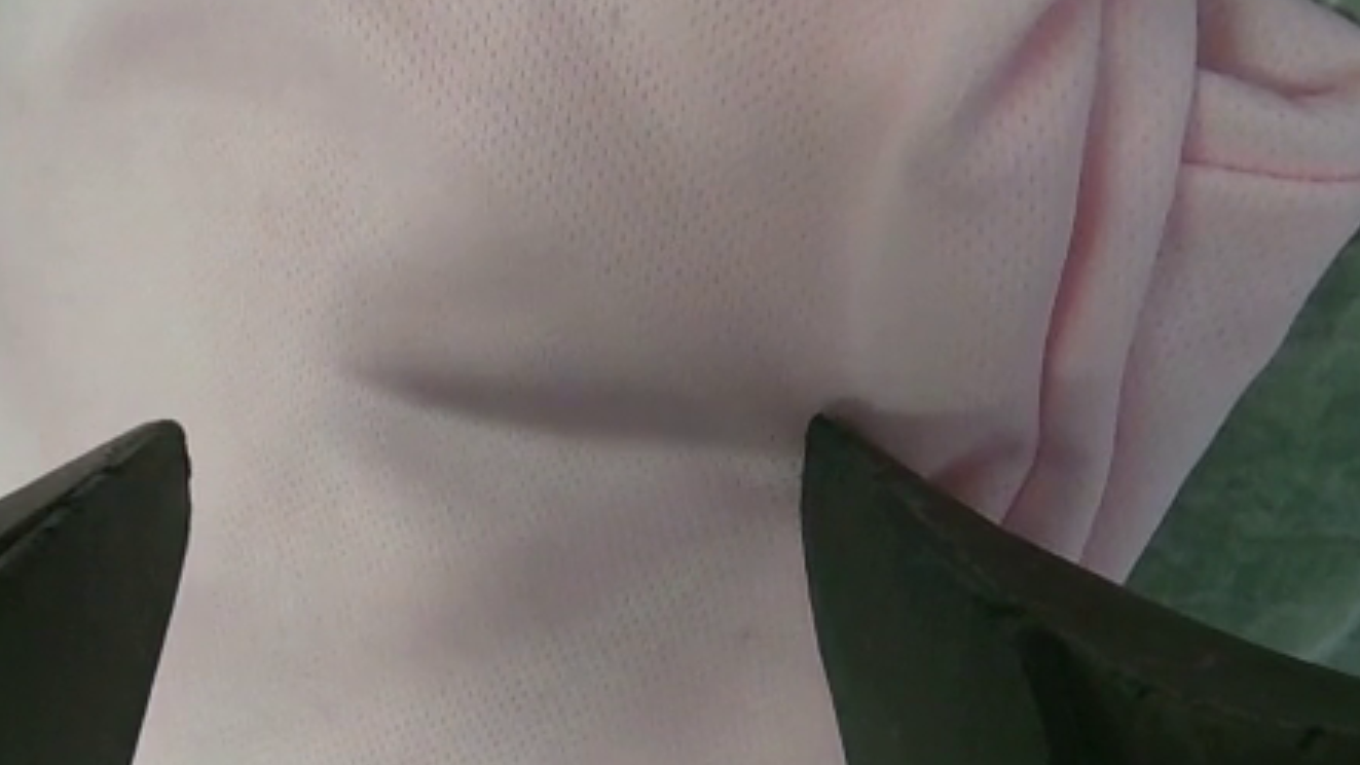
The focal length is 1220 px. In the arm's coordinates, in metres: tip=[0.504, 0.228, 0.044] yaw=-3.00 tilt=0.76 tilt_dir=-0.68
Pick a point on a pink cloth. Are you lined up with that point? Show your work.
Pink cloth: at (485, 44)
Going straight down, the gripper lands at: (526, 429)
Error right in the image ≈ -0.002 m
Error up in the image ≈ 0.049 m
Image right, in the arm's axes = (cos(yaw), sin(yaw)) = (cos(-3.00), sin(-3.00)) = (-0.990, -0.141)
Image up, in the arm's axes = (-sin(yaw), cos(yaw)) = (0.141, -0.990)
Move = error right · image right + error up · image up = -0.002 · (-0.990, -0.141) + 0.049 · (0.141, -0.990) = (0.009, -0.048) m
Target = tip + move = (0.504, 0.228) + (0.009, -0.048) = (0.513, 0.180) m
Distance to move = √(0.009² + (-0.048)²) = 0.049 m
Lined up (within 0.02 m)? 0.049 ≥ 0.02, so no
